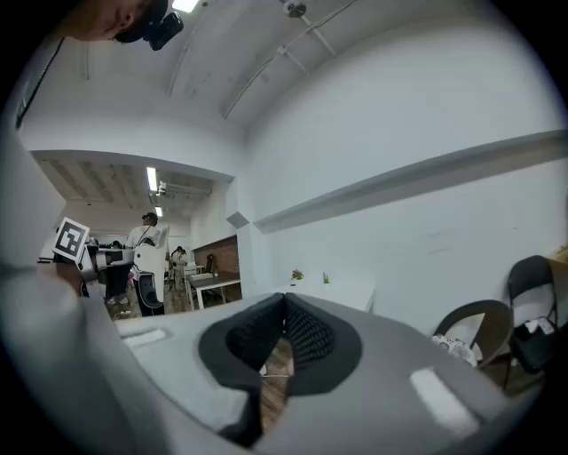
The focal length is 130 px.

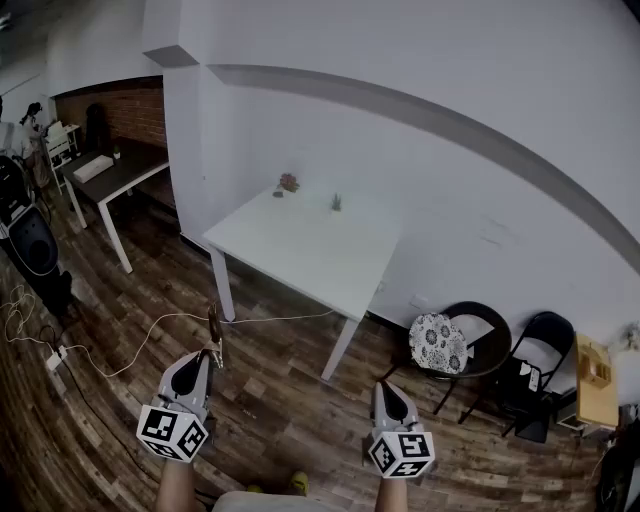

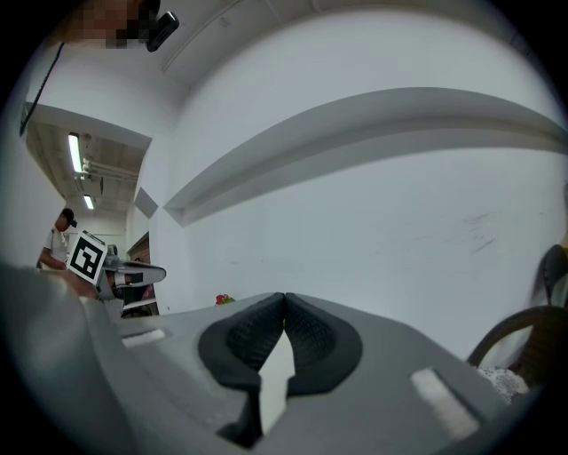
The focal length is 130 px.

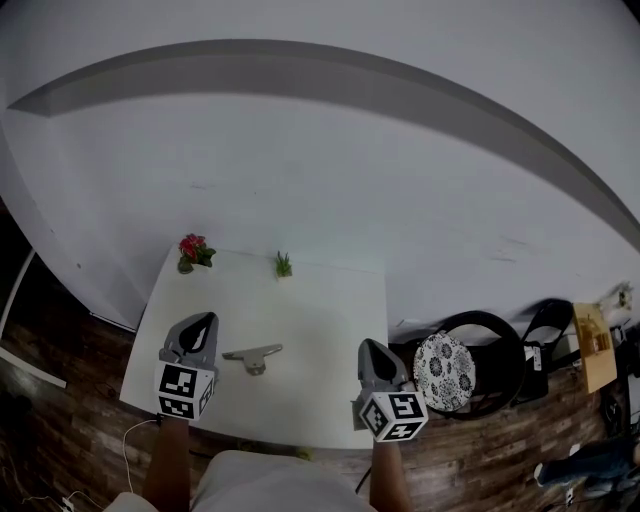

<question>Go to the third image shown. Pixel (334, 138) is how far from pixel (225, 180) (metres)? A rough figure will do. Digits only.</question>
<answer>0.57</answer>
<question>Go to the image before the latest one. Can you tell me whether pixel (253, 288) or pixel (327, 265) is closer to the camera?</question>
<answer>pixel (327, 265)</answer>
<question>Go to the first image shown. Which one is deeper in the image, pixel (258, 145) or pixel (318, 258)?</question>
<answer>pixel (258, 145)</answer>
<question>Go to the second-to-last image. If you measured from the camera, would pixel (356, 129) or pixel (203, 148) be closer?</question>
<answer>pixel (356, 129)</answer>
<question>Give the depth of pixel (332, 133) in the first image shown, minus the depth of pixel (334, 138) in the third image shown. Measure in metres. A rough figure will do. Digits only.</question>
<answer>0.49</answer>
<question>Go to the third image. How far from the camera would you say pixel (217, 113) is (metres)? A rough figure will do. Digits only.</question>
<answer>0.56</answer>
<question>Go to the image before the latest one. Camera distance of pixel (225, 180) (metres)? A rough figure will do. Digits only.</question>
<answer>0.68</answer>
